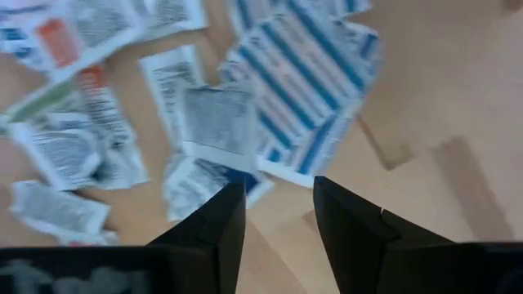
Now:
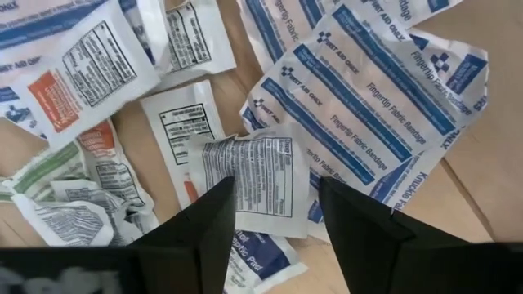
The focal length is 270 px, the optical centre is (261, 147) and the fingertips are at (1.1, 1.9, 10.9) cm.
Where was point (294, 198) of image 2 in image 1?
[248, 139]
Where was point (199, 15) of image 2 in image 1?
out of view
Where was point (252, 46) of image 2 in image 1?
[228, 17]
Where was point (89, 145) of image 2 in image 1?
[84, 85]
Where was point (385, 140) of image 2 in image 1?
[321, 95]
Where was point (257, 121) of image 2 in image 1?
[229, 76]
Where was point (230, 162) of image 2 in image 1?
[204, 105]
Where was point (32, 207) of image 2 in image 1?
[29, 133]
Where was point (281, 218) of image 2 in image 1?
[236, 154]
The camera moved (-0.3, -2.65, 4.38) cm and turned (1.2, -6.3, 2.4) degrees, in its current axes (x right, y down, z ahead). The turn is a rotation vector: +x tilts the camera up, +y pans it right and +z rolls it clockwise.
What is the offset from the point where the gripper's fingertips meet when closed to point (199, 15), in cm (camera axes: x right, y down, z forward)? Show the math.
Same point in image 1: out of view, so can't triangulate
Estimated depth ≈ 9.6 cm
Right of the camera = (x - centre x) · depth / focal length = (199 - 261) · 9.6 / 270 = -2.2 cm
Down from the camera = (y - centre y) · depth / focal length = (15 - 147) · 9.6 / 270 = -4.7 cm
From the fingertips = (right, down, depth) - fingertips = (-2.2, -4.7, 9.6) - (1.1, 1.9, 10.9) = (-3.3, -6.6, -1.3) cm
If I closed now, would that point be between the fingertips? no
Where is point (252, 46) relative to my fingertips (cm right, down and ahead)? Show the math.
Same point in image 1: (228, 17)
Lens distortion: small, but the point shifts too little to triangulate reliably
Estimated depth ≈ 9.9 cm
Right of the camera = (x - centre x) · depth / focal length = (252 - 261) · 9.9 / 270 = -0.3 cm
Down from the camera = (y - centre y) · depth / focal length = (46 - 147) · 9.9 / 270 = -3.7 cm
From the fingertips = (right, down, depth) - fingertips = (-0.3, -3.7, 9.9) - (1.1, 1.9, 10.9) = (-1.4, -5.6, -1.0) cm
If I closed now, would that point be between the fingertips? no
